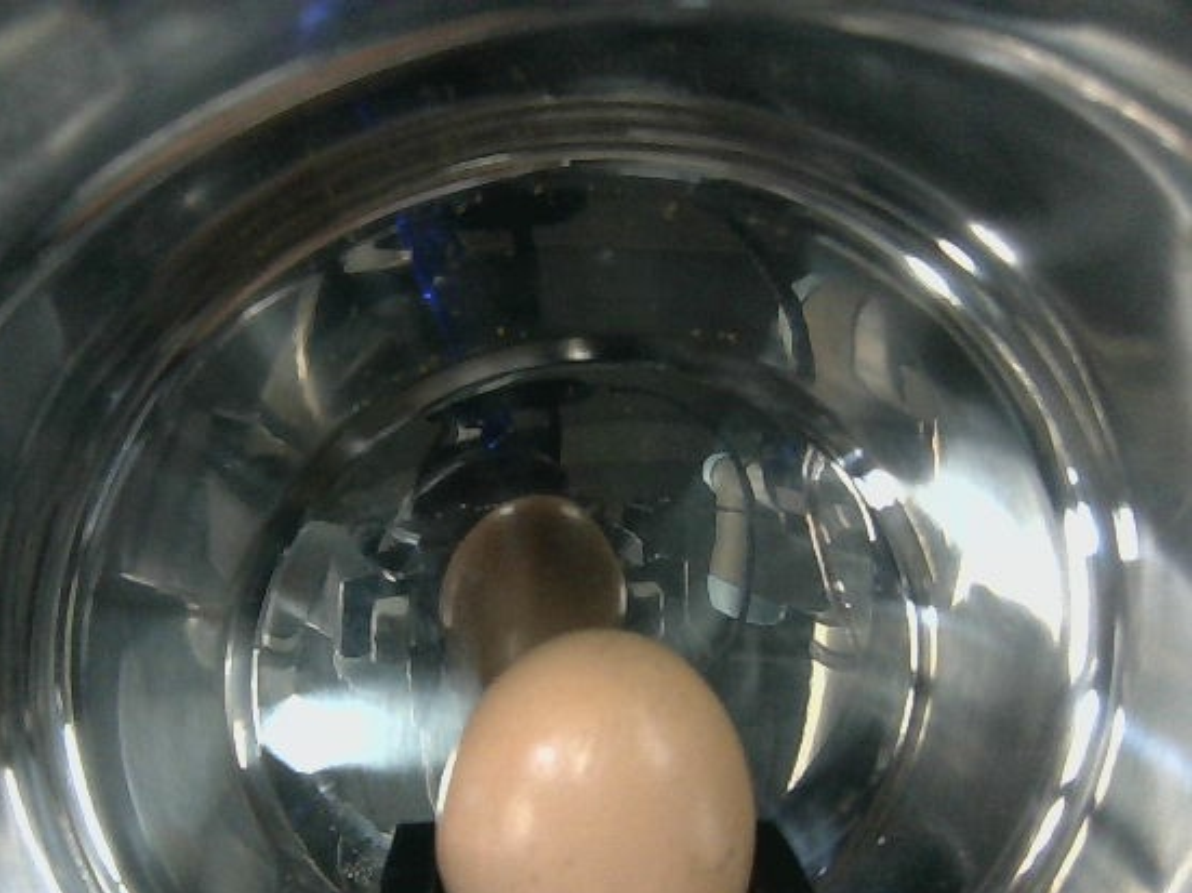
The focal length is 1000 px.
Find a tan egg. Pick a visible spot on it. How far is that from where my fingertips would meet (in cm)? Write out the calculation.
Where the fingertips would meet: at (583, 881), depth: about 16.0 cm
Tan egg: at (598, 801), depth: about 12.8 cm
Forward = object depth - fingertip depth = 12.8 - 16.0 = -3.2 cm
Right of the fingertips: about 0.0 cm
Down from the fingertips: about -2.2 cm
Straight-line distance = sqrt(forward^2 + right^2 + down^2) = sqrt((-3.2)^2 + 0.0^2 + (-2.2)^2) = 3.9 cm
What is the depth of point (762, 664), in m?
0.208
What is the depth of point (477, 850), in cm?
13.2
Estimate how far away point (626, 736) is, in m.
0.132
